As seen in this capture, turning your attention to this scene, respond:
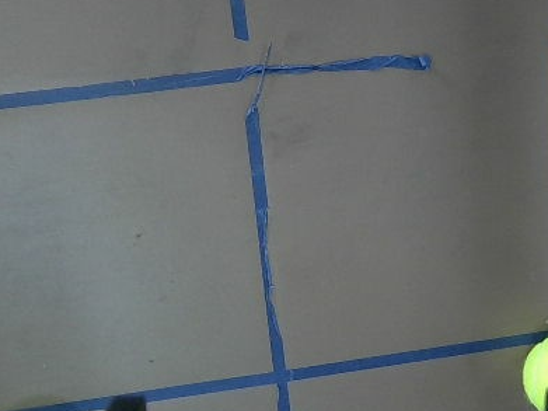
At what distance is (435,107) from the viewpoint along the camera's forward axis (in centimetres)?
48.5

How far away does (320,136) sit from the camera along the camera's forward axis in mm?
485

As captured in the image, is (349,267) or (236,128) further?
(349,267)

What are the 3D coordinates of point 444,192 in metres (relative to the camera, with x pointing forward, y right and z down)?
(0.502, 0.134, -0.010)

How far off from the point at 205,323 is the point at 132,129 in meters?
0.161

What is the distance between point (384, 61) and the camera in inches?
18.65

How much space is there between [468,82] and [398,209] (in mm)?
111

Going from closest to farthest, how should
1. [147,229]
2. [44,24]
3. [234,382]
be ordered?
[44,24]
[147,229]
[234,382]

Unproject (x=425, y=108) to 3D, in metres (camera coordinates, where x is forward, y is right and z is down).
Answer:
(0.485, 0.115, -0.073)

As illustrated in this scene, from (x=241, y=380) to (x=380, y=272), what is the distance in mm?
141

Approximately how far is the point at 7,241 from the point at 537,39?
425 mm

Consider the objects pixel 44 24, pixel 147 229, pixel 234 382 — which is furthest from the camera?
pixel 234 382

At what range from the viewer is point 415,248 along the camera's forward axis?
51.2 cm

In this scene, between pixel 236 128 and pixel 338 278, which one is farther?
pixel 338 278

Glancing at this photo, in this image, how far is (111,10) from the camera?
1.486 ft

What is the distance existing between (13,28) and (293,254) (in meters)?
0.261

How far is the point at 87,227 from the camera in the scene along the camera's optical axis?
19.36 inches

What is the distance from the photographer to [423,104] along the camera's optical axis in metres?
0.484

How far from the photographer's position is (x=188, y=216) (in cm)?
49.4

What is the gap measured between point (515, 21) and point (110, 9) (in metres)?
0.297

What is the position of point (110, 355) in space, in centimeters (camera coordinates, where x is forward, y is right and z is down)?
(51.8, -12.7, 11.6)

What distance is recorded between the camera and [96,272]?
0.501 metres

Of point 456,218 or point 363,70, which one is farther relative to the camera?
point 456,218
